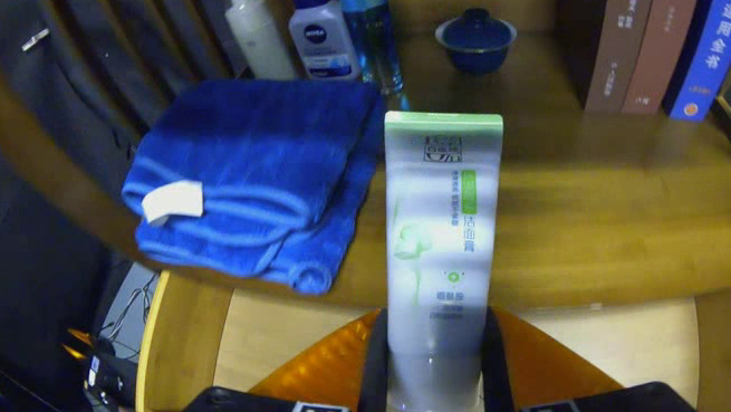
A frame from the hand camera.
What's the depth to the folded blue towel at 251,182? Looks like 218 mm.
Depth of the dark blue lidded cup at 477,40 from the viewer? About 273 mm from the camera.
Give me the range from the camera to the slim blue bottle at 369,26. Maybe 260 mm.
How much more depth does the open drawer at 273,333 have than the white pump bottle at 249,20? Estimated 46 mm.
